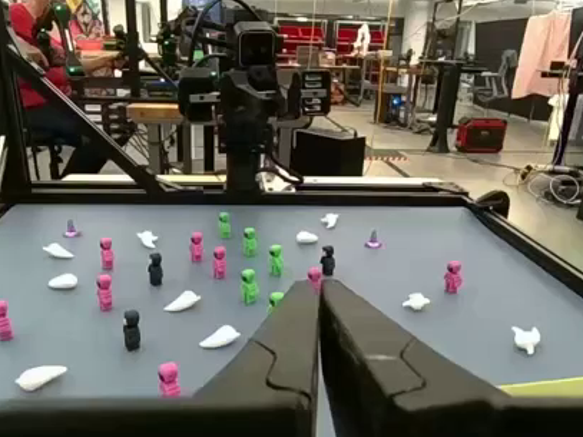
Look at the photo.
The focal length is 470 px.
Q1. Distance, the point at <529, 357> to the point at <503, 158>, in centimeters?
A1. They're about 508.8 cm apart.

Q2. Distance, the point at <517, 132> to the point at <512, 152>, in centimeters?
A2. They're about 71.1 cm apart.

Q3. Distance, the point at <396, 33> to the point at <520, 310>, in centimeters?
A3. They're about 515.7 cm apart.

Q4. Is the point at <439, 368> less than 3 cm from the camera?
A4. No.

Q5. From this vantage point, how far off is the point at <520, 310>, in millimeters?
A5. The depth is 475 mm.

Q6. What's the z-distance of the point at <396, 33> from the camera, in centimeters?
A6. 511.2 cm from the camera.

